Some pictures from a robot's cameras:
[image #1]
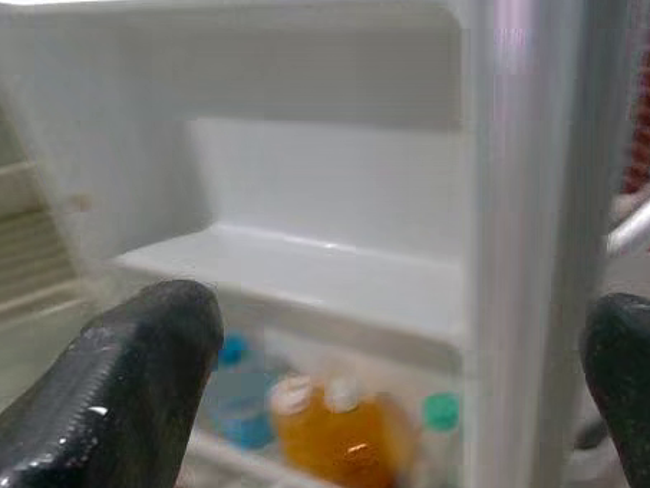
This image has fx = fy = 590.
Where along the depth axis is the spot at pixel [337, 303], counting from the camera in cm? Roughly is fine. about 41cm
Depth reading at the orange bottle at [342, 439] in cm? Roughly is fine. about 53cm
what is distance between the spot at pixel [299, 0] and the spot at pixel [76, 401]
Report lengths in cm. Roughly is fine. about 31cm
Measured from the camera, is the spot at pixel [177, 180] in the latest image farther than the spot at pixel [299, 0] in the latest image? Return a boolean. true
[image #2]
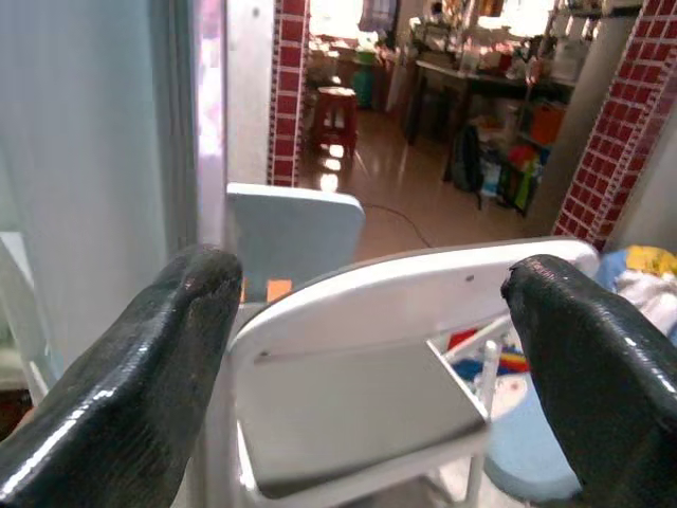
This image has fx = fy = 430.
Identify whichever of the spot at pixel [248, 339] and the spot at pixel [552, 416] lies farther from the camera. the spot at pixel [248, 339]
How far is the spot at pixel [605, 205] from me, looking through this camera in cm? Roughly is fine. about 126cm
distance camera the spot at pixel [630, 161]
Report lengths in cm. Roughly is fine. about 118cm
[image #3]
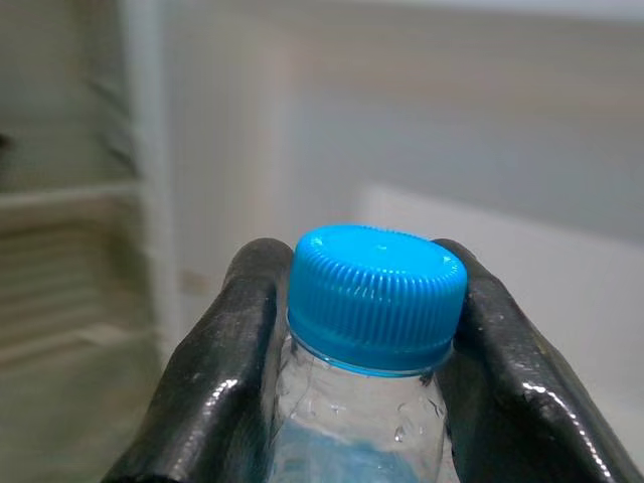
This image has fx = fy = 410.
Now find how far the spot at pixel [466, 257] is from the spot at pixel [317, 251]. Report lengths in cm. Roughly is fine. about 3cm
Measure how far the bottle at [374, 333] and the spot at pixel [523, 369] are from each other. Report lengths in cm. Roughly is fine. about 2cm
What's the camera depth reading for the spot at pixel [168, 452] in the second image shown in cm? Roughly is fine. about 7cm
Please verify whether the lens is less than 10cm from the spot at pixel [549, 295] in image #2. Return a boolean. true
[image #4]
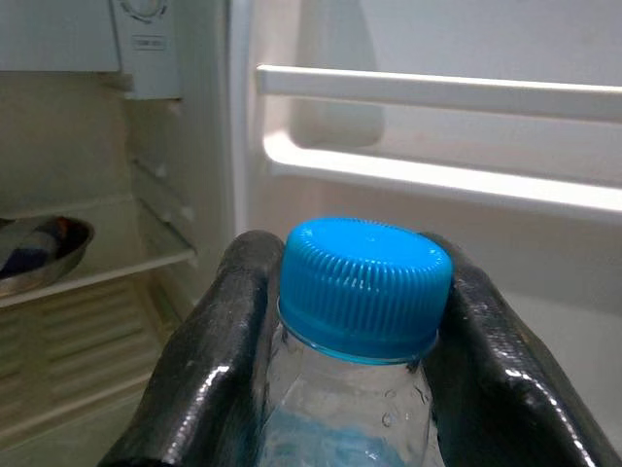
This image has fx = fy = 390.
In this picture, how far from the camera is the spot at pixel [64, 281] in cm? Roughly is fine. about 41cm
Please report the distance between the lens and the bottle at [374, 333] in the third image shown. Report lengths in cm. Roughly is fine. about 6cm
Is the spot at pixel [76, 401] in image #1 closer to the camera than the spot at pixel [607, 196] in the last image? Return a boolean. true
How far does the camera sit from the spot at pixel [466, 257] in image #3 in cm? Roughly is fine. about 8cm
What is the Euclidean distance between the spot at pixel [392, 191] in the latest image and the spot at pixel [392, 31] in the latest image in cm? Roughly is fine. about 10cm
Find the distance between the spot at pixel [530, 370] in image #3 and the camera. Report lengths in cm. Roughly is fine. about 6cm
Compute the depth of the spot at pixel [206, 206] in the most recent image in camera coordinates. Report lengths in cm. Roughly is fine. about 40cm
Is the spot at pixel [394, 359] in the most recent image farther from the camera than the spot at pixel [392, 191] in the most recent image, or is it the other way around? the spot at pixel [392, 191] in the most recent image
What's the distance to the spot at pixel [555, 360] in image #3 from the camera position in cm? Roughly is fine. about 6cm
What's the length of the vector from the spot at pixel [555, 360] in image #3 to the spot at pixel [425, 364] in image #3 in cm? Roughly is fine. about 2cm
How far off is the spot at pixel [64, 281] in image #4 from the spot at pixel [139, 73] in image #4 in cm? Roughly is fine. about 23cm
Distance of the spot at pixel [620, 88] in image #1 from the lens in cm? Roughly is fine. about 26cm
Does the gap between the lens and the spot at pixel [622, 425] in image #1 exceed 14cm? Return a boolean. false
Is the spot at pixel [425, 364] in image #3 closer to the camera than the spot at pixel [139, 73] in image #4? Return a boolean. true
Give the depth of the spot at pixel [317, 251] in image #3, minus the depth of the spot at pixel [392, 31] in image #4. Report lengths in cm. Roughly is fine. -17cm
